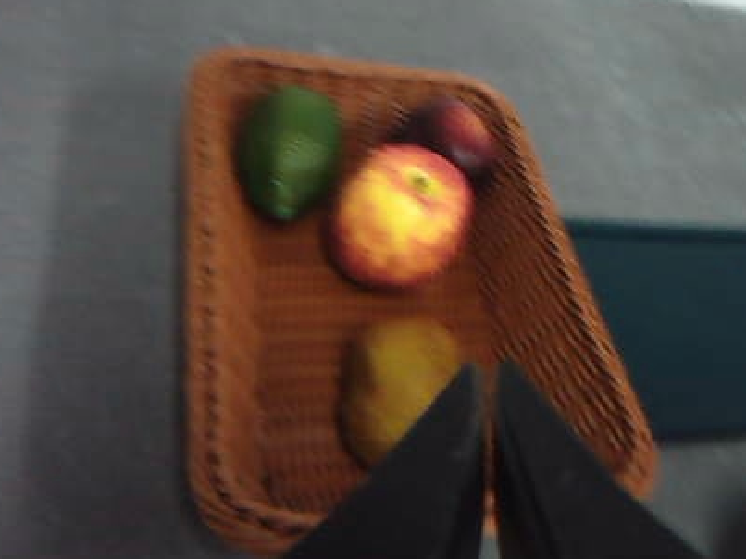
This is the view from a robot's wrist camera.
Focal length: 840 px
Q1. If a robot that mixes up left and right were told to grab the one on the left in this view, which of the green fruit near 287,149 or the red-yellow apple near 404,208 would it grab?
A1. the red-yellow apple

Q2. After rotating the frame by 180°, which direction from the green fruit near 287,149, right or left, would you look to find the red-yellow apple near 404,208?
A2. left

